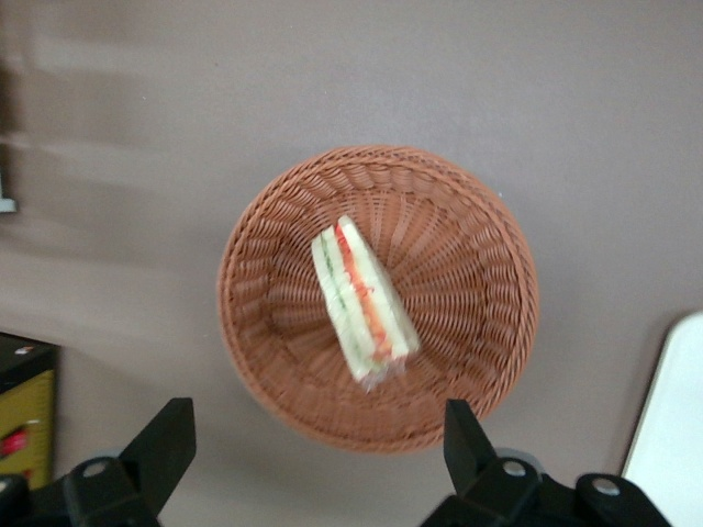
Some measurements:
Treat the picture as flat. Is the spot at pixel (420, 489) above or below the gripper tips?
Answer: The spot at pixel (420, 489) appears below the gripper tips in the picture.
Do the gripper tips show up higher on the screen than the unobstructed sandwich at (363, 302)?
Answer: No.
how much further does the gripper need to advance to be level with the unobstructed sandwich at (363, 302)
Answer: 18.2 cm more.
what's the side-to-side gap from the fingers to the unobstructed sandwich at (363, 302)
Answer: Just about 2.0 cm right.
